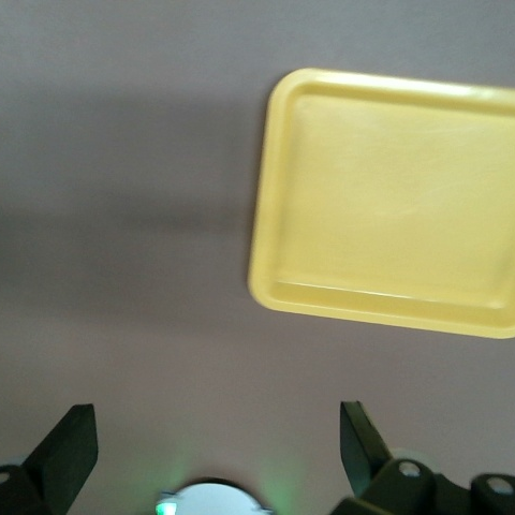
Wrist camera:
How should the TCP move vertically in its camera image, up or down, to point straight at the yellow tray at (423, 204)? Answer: up
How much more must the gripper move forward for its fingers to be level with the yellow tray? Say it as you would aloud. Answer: thirty centimetres
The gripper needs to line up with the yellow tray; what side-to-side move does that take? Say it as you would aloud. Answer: twenty-one centimetres right
